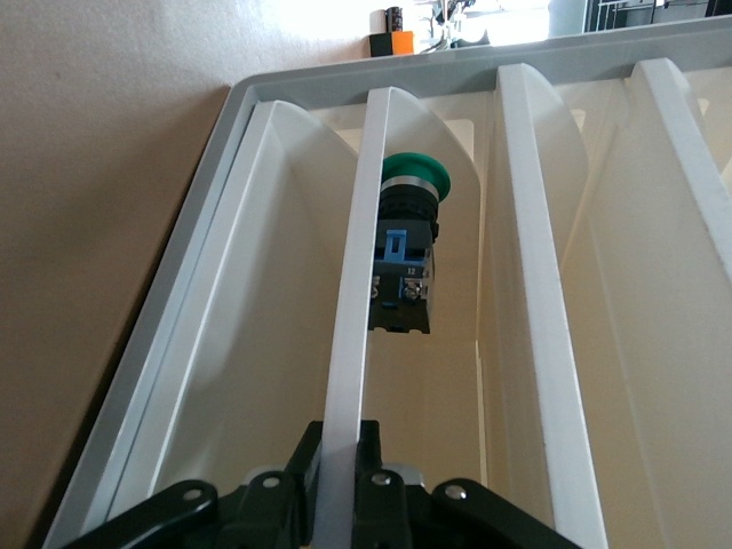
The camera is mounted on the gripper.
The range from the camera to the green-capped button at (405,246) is 19cm.
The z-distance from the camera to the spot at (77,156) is 15cm.
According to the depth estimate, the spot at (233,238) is 21cm from the camera.
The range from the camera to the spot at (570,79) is 23cm.
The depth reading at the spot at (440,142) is 25cm.
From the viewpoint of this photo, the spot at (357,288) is 17cm away.
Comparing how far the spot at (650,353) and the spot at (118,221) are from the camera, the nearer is the spot at (118,221).
